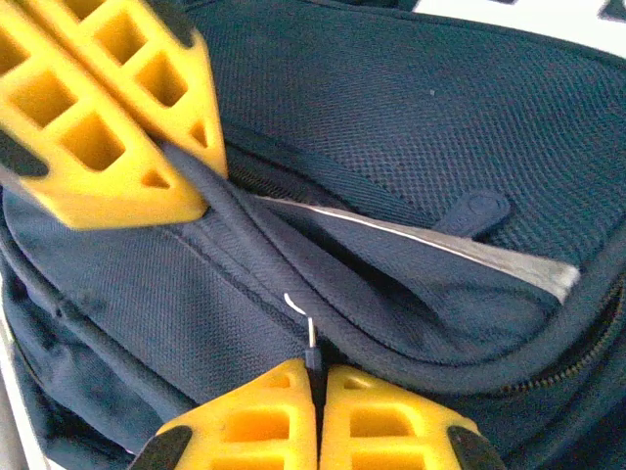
- What distance is pixel (401, 191) from the camera at?
A. 0.03m
B. 0.07m
C. 0.04m
D. 0.11m
- D
- What's nearer the camera in this picture, pixel (149, 304) or pixel (463, 267)?
A. pixel (463, 267)
B. pixel (149, 304)
- A
- Depth estimate for pixel (330, 229), please.
A. 0.05m
B. 0.10m
- B
- Work out how far pixel (331, 305) is from the camera's viewpoint.
A. 0.09m
B. 0.14m
- A
- Give me the range from the camera to pixel (24, 132).
A. 0.05m
B. 0.07m
- B
- Depth estimate for pixel (132, 117), please.
A. 0.09m
B. 0.05m
- A
